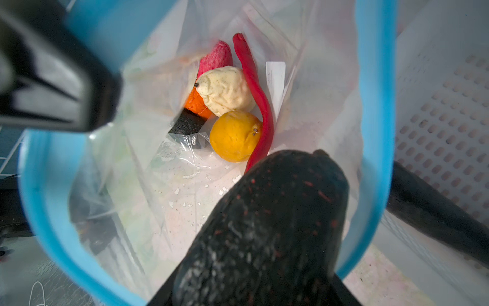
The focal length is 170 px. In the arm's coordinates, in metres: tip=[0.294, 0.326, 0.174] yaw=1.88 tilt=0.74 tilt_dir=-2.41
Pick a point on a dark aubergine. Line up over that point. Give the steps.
Dark aubergine: at (428, 209)
Where the gripper would land: (287, 221)
Gap right in the picture ≈ 0.134 m
Gap up in the picture ≈ 0.020 m
Picture right, in the arm's axes = (cos(yaw), sin(yaw)) = (cos(1.88), sin(1.88)) = (-0.304, 0.953)
Picture up, in the arm's axes = (-sin(yaw), cos(yaw)) = (-0.953, -0.304)
Move = gap right * picture right + gap up * picture up = 0.134 * (-0.304, 0.953) + 0.020 * (-0.953, -0.304) = (-0.060, 0.122) m
Target = tip + move = (0.294, 0.326) + (-0.060, 0.122) = (0.234, 0.448) m
Distance to move = sqrt((-0.060)^2 + 0.122^2) = 0.136 m
Lined up before moving (within 0.02 m)? 0.136 >= 0.02, so no
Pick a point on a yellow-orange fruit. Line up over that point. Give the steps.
Yellow-orange fruit: at (234, 135)
Where the gripper would land: (287, 221)
Gap right in the picture ≈ -0.044 m
Gap up in the picture ≈ 0.096 m
Picture right, in the arm's axes = (cos(yaw), sin(yaw)) = (cos(1.88), sin(1.88)) = (-0.304, 0.953)
Picture up, in the arm's axes = (-sin(yaw), cos(yaw)) = (-0.953, -0.304)
Move = gap right * picture right + gap up * picture up = -0.044 * (-0.304, 0.953) + 0.096 * (-0.953, -0.304) = (-0.078, -0.071) m
Target = tip + move = (0.294, 0.326) + (-0.078, -0.071) = (0.216, 0.255) m
Distance to move = sqrt((-0.078)^2 + (-0.071)^2) = 0.105 m
Lined up before moving (within 0.02 m)? 0.105 >= 0.02, so no
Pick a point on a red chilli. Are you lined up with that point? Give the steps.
Red chilli: at (258, 101)
Where the gripper would land: (287, 221)
Gap right in the picture ≈ -0.023 m
Gap up in the picture ≈ 0.147 m
Picture right, in the arm's axes = (cos(yaw), sin(yaw)) = (cos(1.88), sin(1.88)) = (-0.304, 0.953)
Picture up, in the arm's axes = (-sin(yaw), cos(yaw)) = (-0.953, -0.304)
Move = gap right * picture right + gap up * picture up = -0.023 * (-0.304, 0.953) + 0.147 * (-0.953, -0.304) = (-0.133, -0.067) m
Target = tip + move = (0.294, 0.326) + (-0.133, -0.067) = (0.161, 0.259) m
Distance to move = sqrt((-0.133)^2 + (-0.067)^2) = 0.149 m
Lined up (within 0.02 m)? 0.149 >= 0.02, so no
